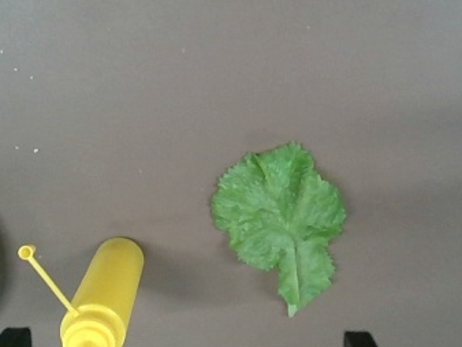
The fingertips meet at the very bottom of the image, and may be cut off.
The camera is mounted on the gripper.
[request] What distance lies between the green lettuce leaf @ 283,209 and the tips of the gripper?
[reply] 34.0 centimeters away.
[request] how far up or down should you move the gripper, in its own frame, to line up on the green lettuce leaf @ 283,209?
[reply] The up/down move of the end effector in its own frame that lines it up with the green lettuce leaf @ 283,209 is 3.4 centimeters down.
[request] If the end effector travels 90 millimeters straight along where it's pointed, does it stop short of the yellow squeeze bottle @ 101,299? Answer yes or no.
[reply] Yes
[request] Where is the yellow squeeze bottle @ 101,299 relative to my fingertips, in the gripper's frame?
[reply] Go 8.1 centimeters to the left, 7.8 centimeters down and 22.5 centimeters forward.
